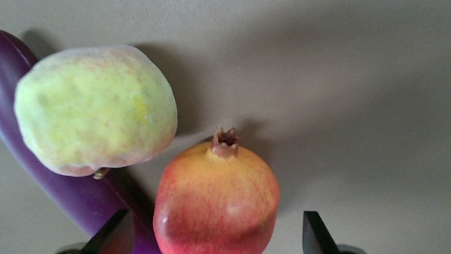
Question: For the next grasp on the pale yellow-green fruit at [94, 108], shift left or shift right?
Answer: That's left.

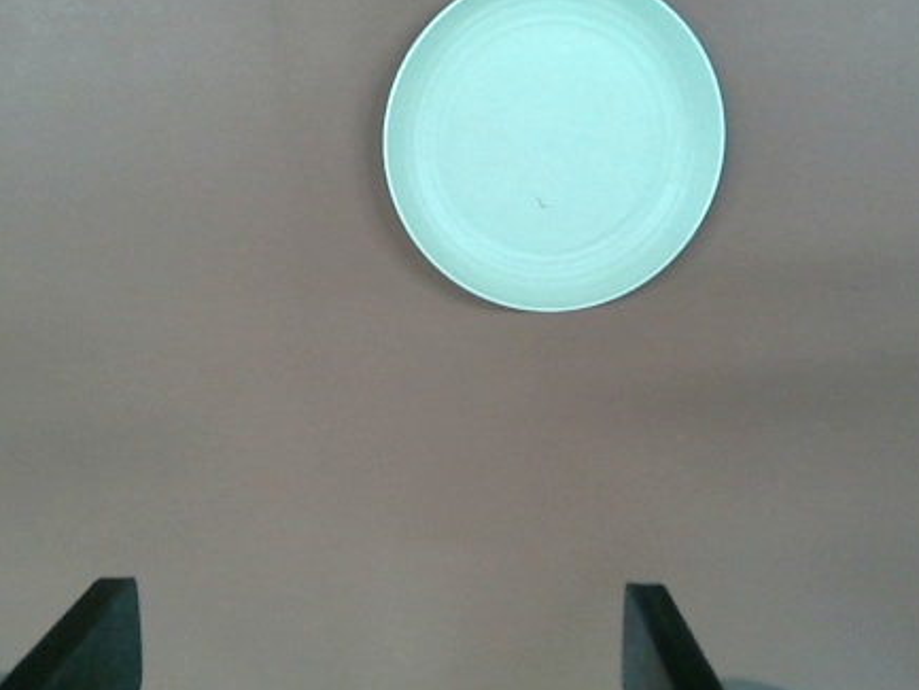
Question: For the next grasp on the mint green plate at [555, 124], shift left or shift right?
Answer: That's right.

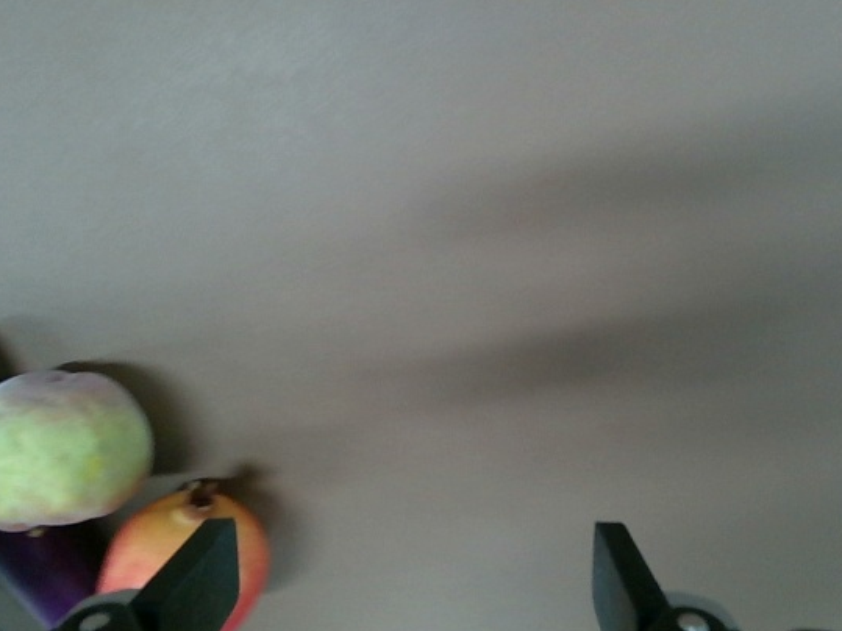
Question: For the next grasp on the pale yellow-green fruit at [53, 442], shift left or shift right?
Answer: That's left.

